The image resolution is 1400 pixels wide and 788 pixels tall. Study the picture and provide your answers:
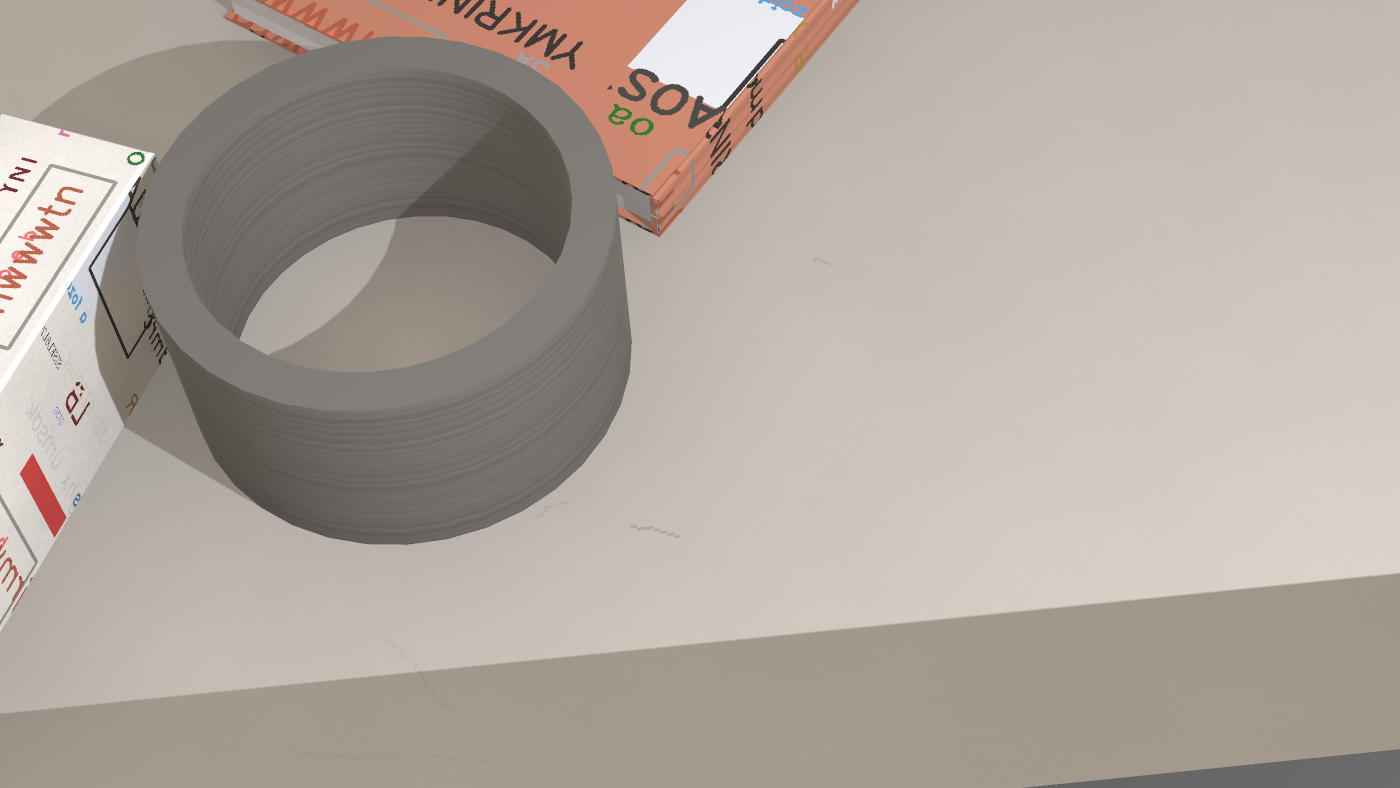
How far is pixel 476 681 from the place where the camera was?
42.2 cm

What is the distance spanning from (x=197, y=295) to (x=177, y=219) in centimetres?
2.0

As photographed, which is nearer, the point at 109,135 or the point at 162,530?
the point at 162,530

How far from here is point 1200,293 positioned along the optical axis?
46.8 cm

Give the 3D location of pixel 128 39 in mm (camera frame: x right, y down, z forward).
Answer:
(-136, -84, 522)

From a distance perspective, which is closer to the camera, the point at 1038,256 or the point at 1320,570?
the point at 1320,570

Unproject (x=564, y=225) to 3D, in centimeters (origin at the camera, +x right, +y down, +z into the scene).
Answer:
(-2.8, -3.5, 45.8)

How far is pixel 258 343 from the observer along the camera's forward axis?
0.469 metres

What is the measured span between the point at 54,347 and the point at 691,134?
14.3 centimetres

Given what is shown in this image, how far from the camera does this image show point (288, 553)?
1.443 feet

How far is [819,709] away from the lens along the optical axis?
0.416 metres

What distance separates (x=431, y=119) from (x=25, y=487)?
112mm

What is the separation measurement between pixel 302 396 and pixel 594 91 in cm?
12.0

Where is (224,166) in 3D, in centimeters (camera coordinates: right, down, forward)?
(-9.6, -4.6, 44.3)

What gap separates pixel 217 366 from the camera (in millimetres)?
407

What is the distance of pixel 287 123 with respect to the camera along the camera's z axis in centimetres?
45.1

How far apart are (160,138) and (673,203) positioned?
121 mm

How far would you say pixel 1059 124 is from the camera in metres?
0.496

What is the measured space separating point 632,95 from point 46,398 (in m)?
0.144

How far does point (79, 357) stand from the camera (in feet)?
1.418

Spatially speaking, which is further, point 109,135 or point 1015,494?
point 109,135
